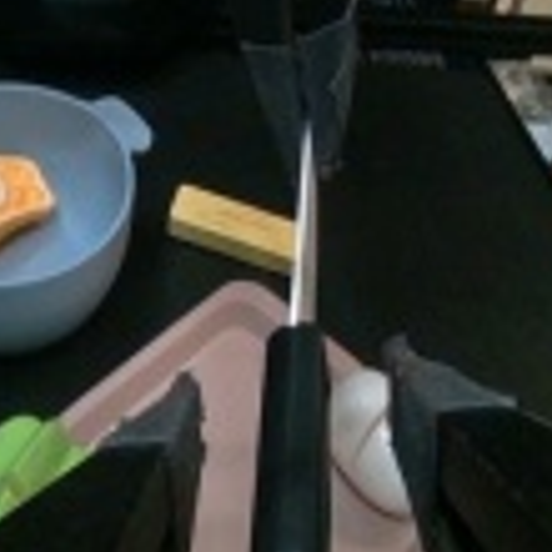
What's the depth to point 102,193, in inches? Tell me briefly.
That's 16.0 inches.
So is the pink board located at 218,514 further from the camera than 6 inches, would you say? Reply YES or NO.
YES
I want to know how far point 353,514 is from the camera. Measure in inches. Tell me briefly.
Depth: 13.7 inches.
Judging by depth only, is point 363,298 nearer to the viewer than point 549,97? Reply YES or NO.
YES
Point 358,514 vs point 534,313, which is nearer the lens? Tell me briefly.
Going with point 358,514.
